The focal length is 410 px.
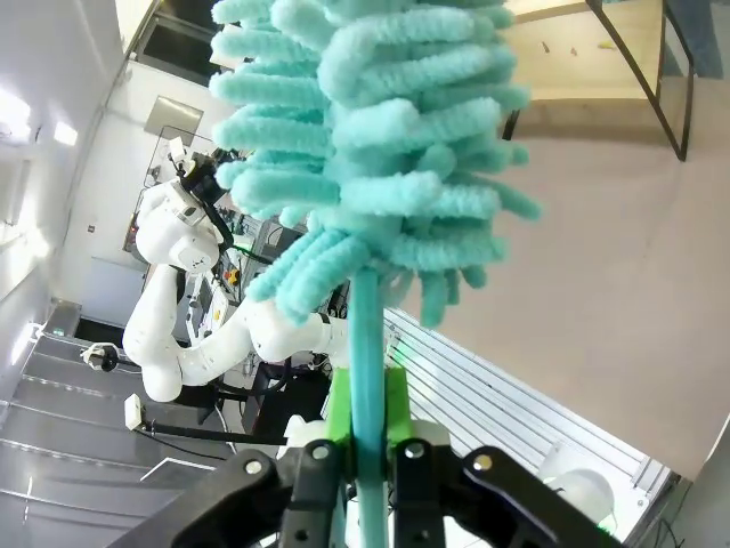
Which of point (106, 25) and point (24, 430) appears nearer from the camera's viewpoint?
point (24, 430)

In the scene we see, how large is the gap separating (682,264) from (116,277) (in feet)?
22.448

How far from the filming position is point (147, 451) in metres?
3.693

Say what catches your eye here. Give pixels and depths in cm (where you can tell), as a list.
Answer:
- shelves (570, 47): 51.6 cm
- fluffy teal duster (376, 150)

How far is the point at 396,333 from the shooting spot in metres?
1.188

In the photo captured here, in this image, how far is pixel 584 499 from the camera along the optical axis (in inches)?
21.00

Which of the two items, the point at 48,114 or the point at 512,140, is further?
the point at 48,114

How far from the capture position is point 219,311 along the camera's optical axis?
254.3 centimetres

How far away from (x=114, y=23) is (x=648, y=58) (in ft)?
17.682

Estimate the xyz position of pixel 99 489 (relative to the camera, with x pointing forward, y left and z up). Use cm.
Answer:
(289.7, 243.8, -189.6)

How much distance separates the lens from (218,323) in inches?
97.93

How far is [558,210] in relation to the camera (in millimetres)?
676

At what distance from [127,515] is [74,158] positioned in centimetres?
448.1

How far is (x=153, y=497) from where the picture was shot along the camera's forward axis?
3.212 meters

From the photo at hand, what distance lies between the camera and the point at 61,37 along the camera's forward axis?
7.441 ft

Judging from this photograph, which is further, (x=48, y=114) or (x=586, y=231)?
(x=48, y=114)

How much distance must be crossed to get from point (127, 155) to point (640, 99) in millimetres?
6671

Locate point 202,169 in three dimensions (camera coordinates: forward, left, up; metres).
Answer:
(0.732, 0.312, 0.218)
